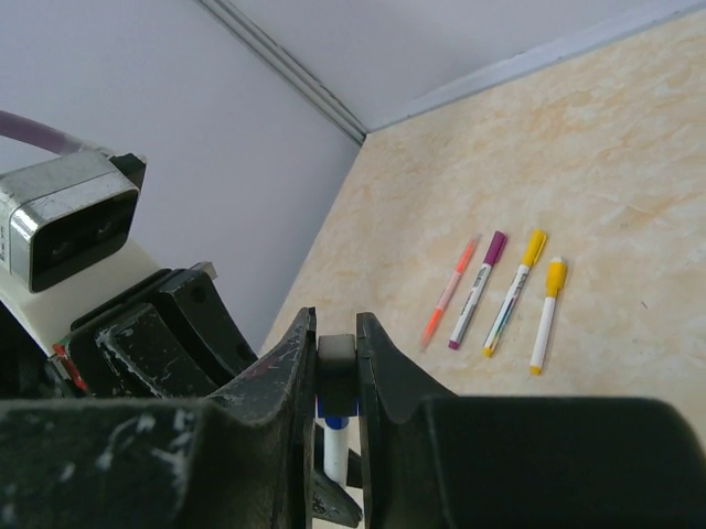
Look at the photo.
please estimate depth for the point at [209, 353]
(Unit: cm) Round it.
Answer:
Roughly 18 centimetres from the viewpoint.
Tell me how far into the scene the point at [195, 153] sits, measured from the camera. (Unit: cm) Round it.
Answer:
Roughly 77 centimetres from the viewpoint.
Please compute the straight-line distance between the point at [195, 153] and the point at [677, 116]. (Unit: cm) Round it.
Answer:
Close to 69 centimetres.
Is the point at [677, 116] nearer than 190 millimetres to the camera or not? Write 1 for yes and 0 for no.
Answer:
0
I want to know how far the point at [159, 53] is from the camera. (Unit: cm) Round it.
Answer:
About 73 centimetres from the camera.
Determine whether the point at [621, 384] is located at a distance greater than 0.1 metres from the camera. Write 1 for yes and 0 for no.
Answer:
1
